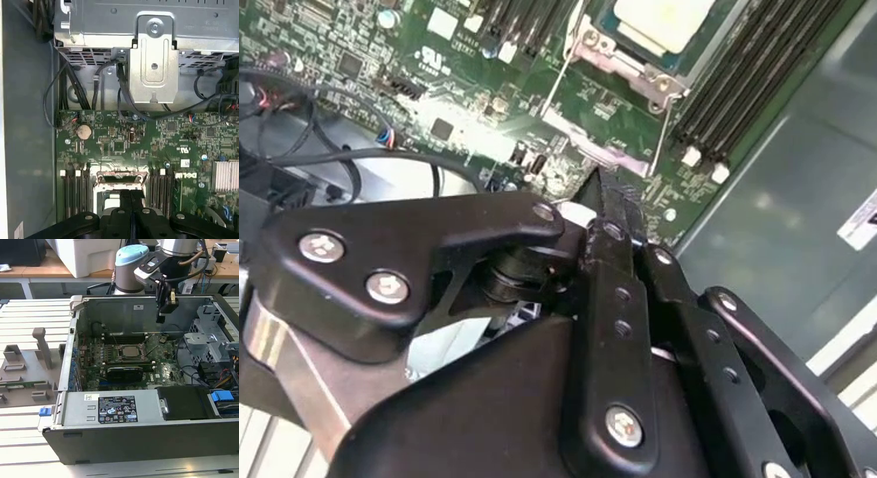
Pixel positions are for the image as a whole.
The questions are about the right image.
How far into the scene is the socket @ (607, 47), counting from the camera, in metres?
0.245 m from the camera.
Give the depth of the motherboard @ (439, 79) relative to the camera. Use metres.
0.260 m, roughly.
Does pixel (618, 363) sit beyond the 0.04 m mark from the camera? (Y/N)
Y
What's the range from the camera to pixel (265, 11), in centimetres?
Looks like 24.6 cm.
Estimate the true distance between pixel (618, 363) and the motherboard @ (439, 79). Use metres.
Estimated: 0.229 m.
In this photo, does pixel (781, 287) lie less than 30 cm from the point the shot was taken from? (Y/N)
Y
